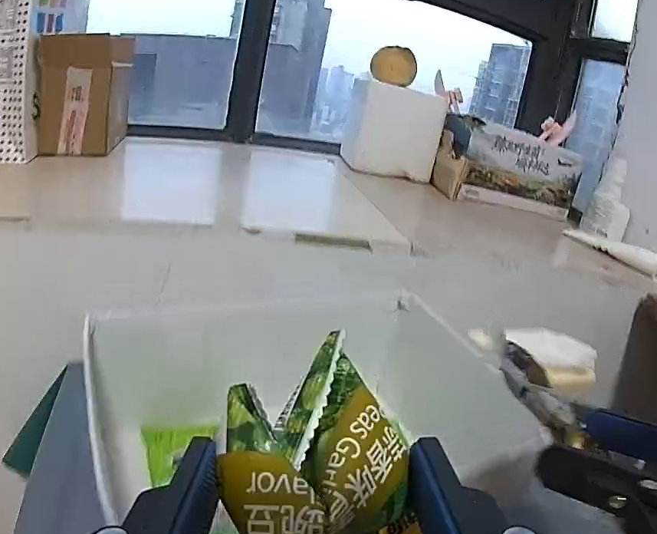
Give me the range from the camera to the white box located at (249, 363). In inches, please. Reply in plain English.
The distance between the lens and the white box located at (249, 363) is 15.2 inches.
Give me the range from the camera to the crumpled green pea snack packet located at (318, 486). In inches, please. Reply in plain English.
The distance between the lens and the crumpled green pea snack packet located at (318, 486) is 4.1 inches.
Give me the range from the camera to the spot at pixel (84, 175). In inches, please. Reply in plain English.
The distance between the lens and the spot at pixel (84, 175) is 23.8 inches.
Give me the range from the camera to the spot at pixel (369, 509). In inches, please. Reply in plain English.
The distance between the lens and the spot at pixel (369, 509) is 4.1 inches.
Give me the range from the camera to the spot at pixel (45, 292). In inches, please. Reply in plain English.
The distance between the lens and the spot at pixel (45, 292) is 18.2 inches.
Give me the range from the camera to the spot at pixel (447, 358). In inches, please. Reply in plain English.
The distance between the lens and the spot at pixel (447, 358) is 15.4 inches.
